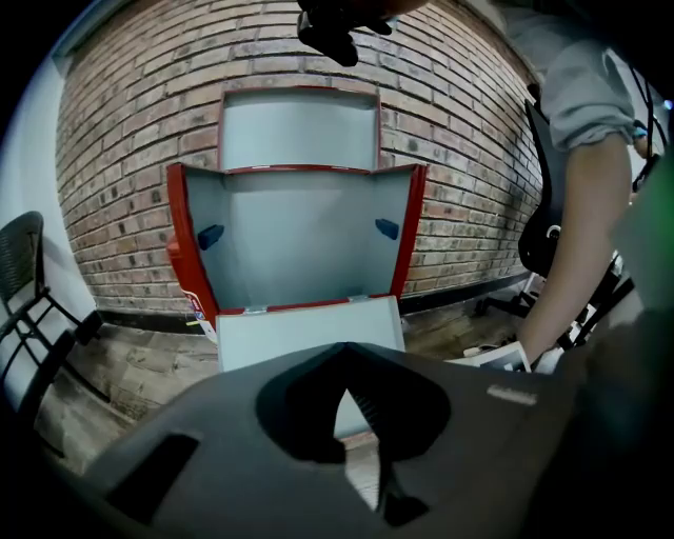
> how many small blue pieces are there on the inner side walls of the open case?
there are two of them, one on each side.
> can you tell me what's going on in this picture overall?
a red case with a pale interior sits wide open in front of a brick wall, and it looks empty apart from a couple of small blue bits. there's a dark chair off to the left and someone's arm with a rolled-up sleeve reaching down on the right. the dark gripper shows at the bottom of the view.
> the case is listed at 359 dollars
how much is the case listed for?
it's listed at 359 dollars.
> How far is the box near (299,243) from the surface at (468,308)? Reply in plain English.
The distance separating the box near (299,243) and the surface at (468,308) is roughly 86.8 cm.
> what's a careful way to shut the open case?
make sure nothing is in the way, then fold the hinged flaps in slowly without forcing them.
